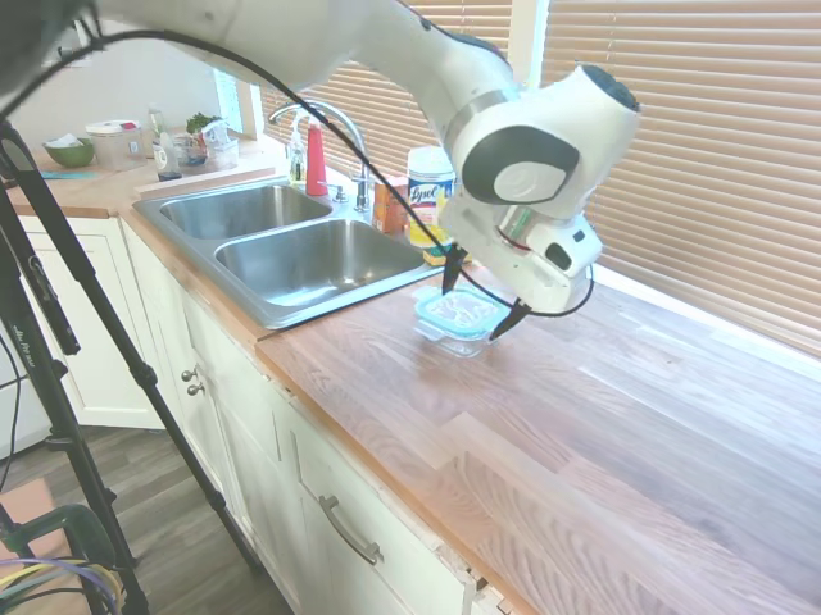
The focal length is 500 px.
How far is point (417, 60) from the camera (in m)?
0.463
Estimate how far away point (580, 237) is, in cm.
54.3
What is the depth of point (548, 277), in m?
0.574
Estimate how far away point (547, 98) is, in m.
0.434
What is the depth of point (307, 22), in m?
0.291
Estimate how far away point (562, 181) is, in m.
0.460
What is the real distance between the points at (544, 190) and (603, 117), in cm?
7.7
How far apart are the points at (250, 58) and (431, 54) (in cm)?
21.8
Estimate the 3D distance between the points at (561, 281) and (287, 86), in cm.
35.3
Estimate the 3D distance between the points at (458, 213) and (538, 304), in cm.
14.7
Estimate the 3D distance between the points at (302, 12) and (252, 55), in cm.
3.9
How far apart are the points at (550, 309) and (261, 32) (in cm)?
42.1
